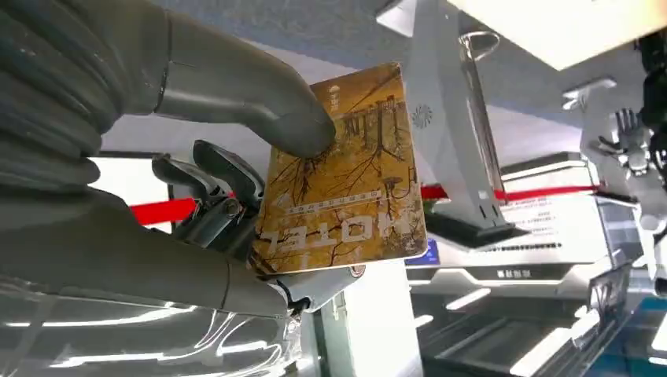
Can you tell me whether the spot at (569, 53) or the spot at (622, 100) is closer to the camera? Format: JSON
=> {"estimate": "spot at (569, 53)"}
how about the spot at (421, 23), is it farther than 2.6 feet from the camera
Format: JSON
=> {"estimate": true}
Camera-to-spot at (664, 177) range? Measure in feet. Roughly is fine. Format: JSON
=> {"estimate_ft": 5}
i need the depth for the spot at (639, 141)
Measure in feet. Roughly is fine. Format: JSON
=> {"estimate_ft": 5}
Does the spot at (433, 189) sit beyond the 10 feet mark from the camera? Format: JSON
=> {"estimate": false}
